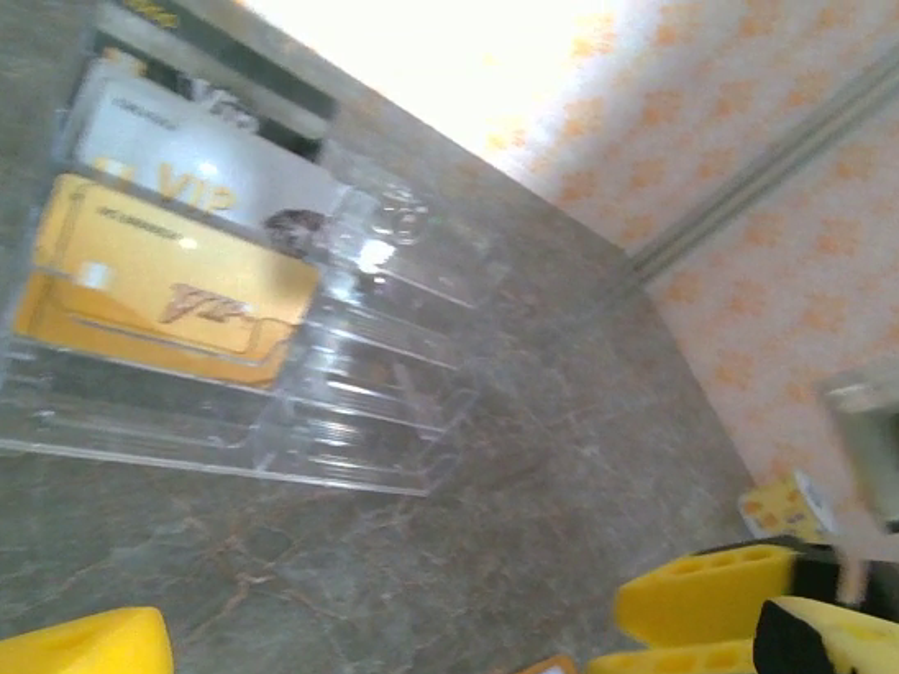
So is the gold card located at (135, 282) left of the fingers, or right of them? Left.
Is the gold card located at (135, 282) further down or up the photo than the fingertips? Up.
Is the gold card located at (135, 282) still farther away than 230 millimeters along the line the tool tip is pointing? No.
